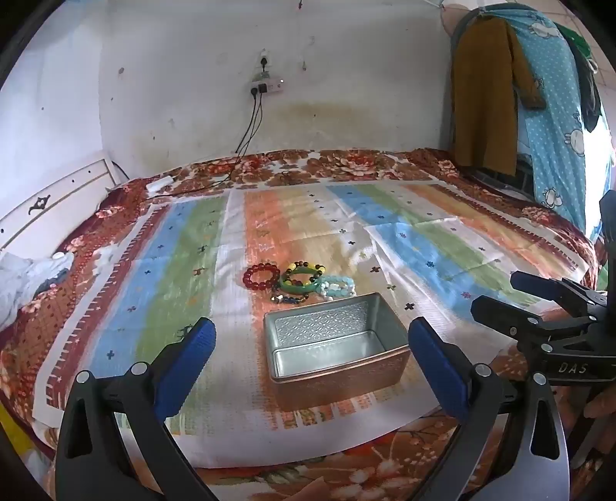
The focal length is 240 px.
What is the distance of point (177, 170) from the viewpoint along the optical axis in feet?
3.425

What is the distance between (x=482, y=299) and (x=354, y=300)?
16.8 cm

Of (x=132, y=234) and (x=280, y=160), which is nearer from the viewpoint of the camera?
(x=132, y=234)

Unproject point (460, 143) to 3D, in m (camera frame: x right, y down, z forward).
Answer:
(0.829, -0.623, 1.031)

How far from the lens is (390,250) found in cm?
50.0

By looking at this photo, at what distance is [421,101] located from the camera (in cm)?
112.7

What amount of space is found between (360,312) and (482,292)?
0.908 feet

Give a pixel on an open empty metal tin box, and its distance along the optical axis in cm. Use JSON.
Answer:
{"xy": [335, 347], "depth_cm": 29.1}

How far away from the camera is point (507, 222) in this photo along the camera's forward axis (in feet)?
2.151

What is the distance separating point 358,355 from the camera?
0.277m

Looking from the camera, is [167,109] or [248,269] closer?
[248,269]

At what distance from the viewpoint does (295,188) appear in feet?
2.907

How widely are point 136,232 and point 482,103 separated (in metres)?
1.679

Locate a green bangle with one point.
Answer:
[298, 283]

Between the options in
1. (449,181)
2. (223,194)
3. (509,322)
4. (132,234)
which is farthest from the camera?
(449,181)

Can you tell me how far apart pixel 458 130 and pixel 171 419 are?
155.4cm

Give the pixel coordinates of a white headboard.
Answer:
(58, 197)

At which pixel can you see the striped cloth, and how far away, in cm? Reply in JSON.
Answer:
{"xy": [443, 247], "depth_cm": 51.4}

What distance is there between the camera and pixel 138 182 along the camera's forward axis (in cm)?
92.9

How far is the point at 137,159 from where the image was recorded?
3.178ft

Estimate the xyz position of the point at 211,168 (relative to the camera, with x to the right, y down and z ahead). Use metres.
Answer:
(-0.506, -0.433, 1.059)
